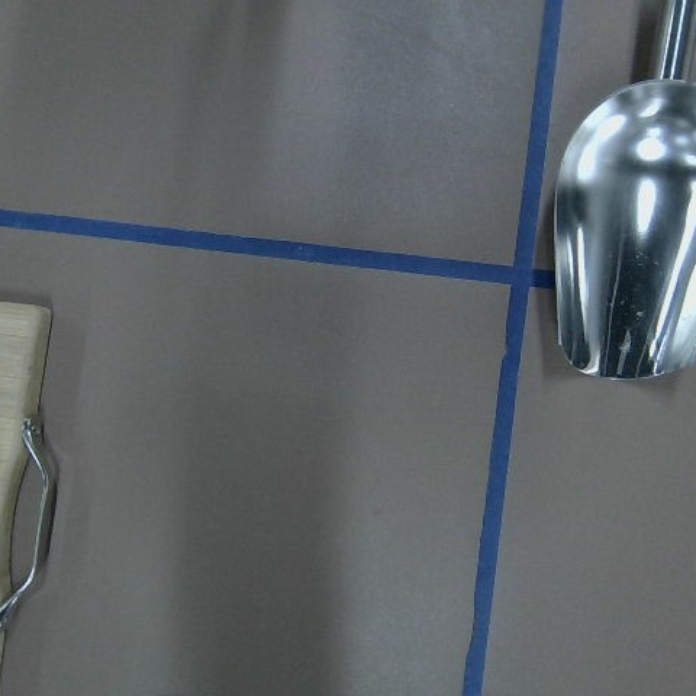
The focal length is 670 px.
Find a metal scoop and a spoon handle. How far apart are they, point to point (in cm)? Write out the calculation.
Metal scoop: at (659, 180), depth ≈ 32.7 cm
Spoon handle: at (677, 28), depth ≈ 32.7 cm
Difference in the image plane ≈ 7.5 cm
Depth difference = 32.7 - 32.7 = 0.0 cm
Straight-line distance = sqrt(difference in the image plane^2 + depth difference^2) = sqrt(7.5^2 + 0.0^2) = 7.5 cm
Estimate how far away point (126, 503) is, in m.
0.376
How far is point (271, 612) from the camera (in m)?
0.368
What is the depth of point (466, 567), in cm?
36.3
